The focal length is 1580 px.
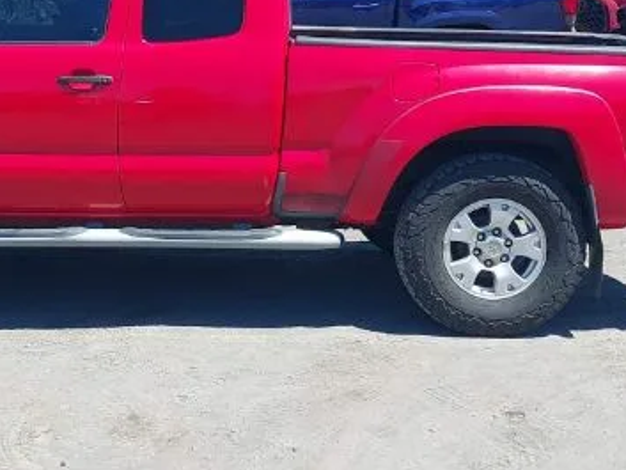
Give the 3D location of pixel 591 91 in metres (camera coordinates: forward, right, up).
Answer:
(7.34, 1.27, 0.66)

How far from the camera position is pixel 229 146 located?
286 inches

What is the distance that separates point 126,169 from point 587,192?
213cm

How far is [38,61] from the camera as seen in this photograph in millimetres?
7147

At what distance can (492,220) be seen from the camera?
7443mm

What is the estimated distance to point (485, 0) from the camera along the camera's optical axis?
12.1 m

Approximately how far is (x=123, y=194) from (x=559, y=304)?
2101 mm

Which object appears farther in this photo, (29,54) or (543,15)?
(543,15)

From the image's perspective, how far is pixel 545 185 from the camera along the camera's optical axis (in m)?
7.38

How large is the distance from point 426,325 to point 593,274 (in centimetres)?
82

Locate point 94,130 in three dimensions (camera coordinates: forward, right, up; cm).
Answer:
(719, -100, 48)

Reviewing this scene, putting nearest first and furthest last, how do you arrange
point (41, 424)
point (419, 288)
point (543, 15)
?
1. point (41, 424)
2. point (419, 288)
3. point (543, 15)

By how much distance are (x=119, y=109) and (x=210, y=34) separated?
54 cm

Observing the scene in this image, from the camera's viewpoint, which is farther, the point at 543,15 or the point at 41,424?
the point at 543,15

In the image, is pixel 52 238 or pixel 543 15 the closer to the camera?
pixel 52 238

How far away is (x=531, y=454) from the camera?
622cm

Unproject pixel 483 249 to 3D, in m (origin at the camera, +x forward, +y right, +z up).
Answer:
(7.47, 0.79, -0.06)

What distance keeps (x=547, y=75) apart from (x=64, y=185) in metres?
2.28

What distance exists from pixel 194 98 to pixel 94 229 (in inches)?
30.5

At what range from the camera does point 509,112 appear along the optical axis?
7244 mm

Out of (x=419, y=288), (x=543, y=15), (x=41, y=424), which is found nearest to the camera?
(x=41, y=424)

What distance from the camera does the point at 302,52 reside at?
7.24 m

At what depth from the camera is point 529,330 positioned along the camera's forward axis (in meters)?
7.59
